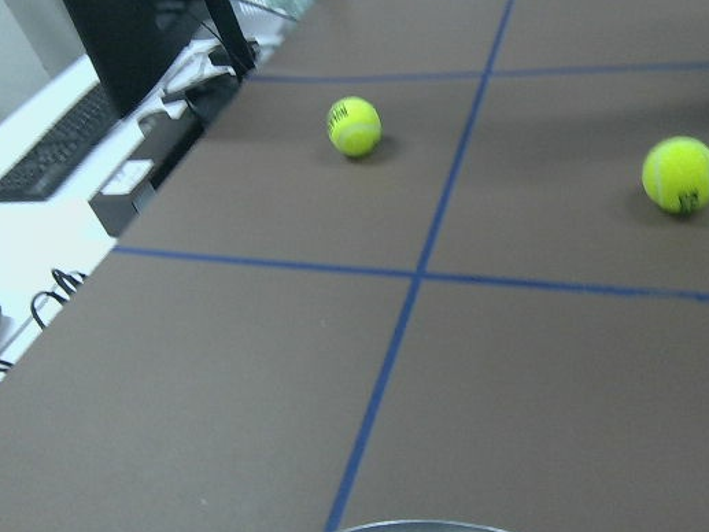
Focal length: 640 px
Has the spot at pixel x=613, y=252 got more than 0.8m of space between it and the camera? No.
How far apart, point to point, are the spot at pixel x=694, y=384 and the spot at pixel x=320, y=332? ~0.298m.
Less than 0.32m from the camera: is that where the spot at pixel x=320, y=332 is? No.
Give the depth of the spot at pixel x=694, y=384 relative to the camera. ~0.447m.
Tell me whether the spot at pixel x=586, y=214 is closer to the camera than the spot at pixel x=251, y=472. No.
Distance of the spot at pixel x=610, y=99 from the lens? ~0.688m.
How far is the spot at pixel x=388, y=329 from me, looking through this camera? ~0.546m.
